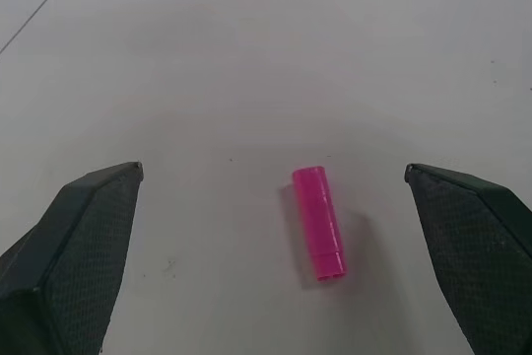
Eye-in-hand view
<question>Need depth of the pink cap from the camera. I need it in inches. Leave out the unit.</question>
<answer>4.3</answer>
